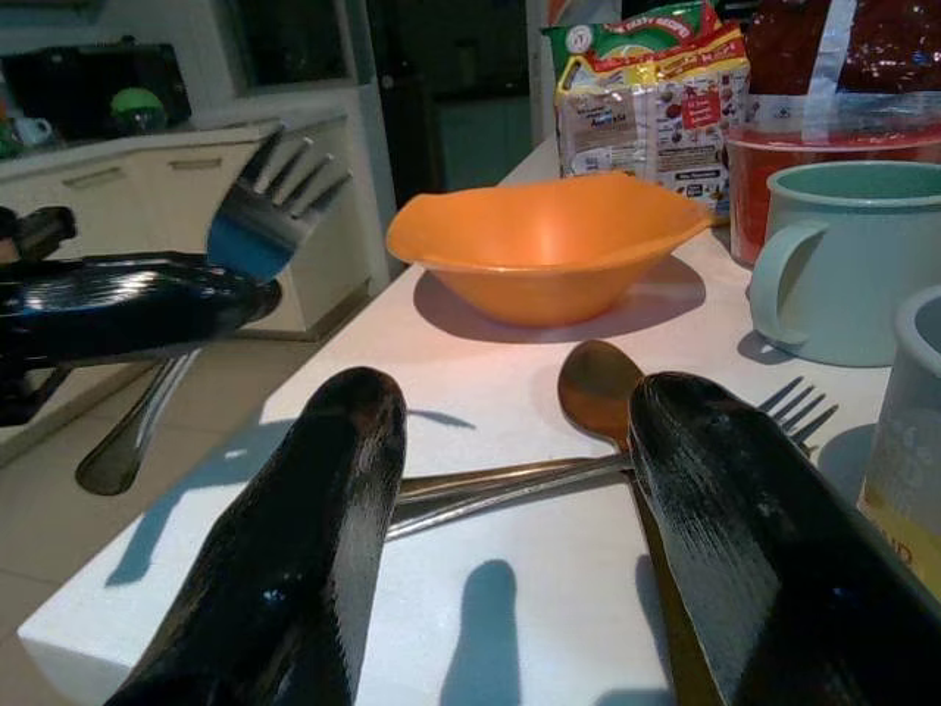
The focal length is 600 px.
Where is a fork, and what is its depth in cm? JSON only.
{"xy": [491, 489], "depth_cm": 21.8}
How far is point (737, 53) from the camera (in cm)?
42.3
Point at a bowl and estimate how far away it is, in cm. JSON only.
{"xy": [527, 228], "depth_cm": 42.1}
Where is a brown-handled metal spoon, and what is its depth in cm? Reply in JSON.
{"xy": [599, 378], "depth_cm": 26.8}
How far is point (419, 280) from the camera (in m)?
0.435
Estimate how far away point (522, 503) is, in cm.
21.3
